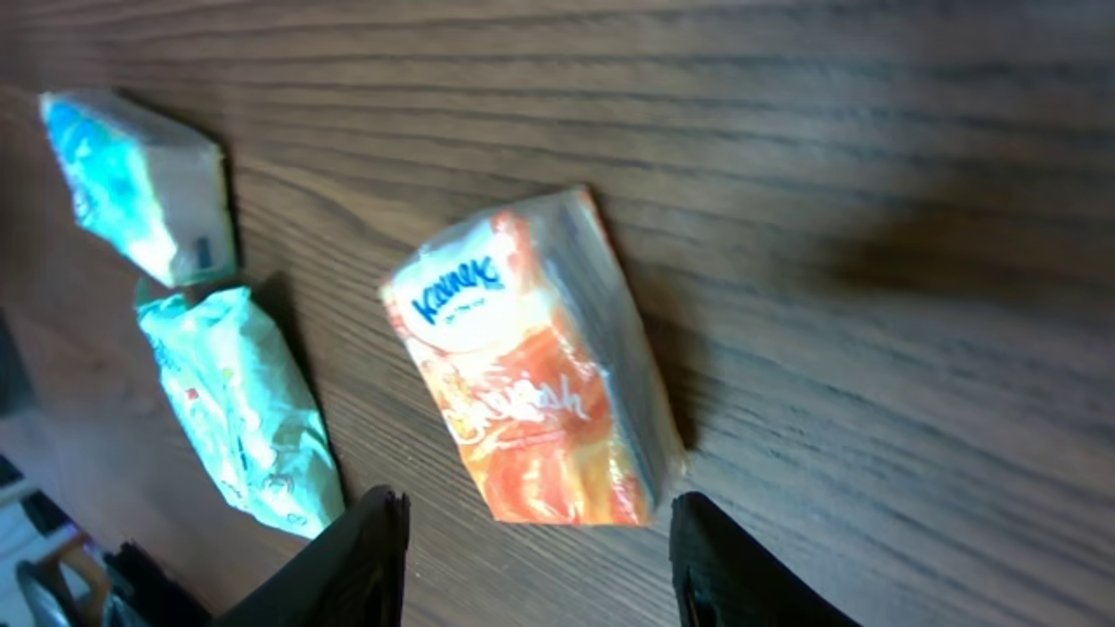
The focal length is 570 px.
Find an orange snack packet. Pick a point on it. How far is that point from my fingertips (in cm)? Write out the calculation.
Where the fingertips would meet: pixel (551, 518), depth ≈ 9.5 cm
Orange snack packet: pixel (509, 303), depth ≈ 11.7 cm
Ahead = object depth - fingertip depth = 11.7 - 9.5 = 2.2 cm
Right of the fingertips ≈ -0.9 cm
Down from the fingertips ≈ -3.6 cm
Straight-line distance = sqrt(ahead^2 + right^2 + down^2) = sqrt(2.2^2 + (-0.9)^2 + (-3.6)^2) = 4.3 cm
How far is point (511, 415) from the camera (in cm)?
12.8
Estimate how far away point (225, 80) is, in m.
0.187
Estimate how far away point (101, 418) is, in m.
0.388
